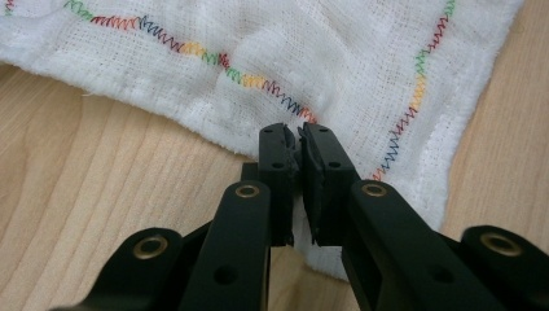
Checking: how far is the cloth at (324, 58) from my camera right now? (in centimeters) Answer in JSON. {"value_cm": 12.3}
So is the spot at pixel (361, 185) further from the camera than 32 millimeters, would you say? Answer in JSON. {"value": true}
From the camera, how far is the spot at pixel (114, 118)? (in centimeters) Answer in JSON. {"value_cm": 12.3}
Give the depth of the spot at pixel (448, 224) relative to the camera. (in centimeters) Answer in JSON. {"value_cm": 10.3}
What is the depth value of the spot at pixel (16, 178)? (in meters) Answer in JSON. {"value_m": 0.118}
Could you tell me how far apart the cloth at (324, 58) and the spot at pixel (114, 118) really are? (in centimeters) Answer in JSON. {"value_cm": 9.6}
